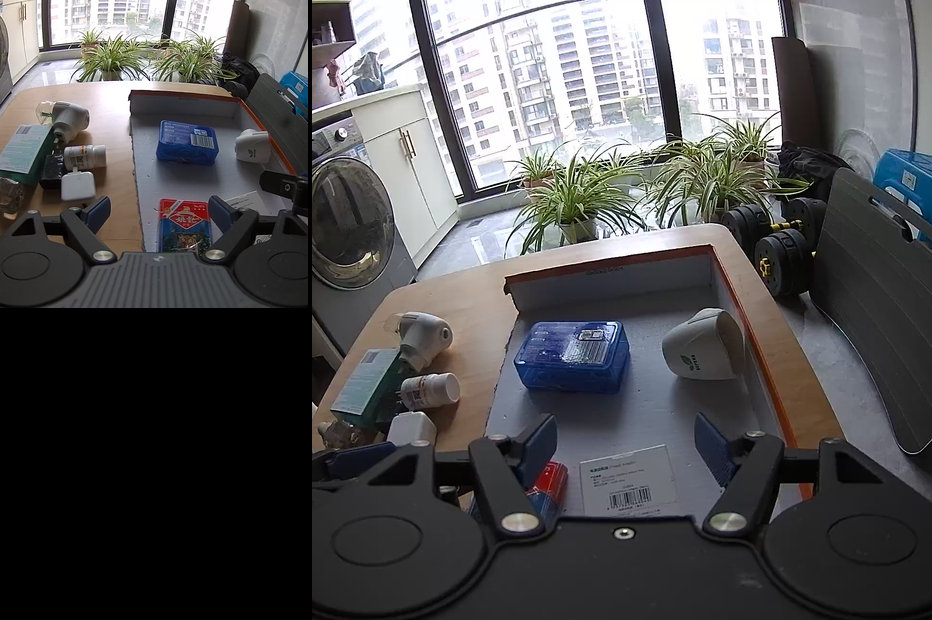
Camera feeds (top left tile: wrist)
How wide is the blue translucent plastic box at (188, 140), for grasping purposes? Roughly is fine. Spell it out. Eight centimetres.
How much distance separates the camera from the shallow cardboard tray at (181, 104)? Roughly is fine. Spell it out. Thirty-four centimetres.
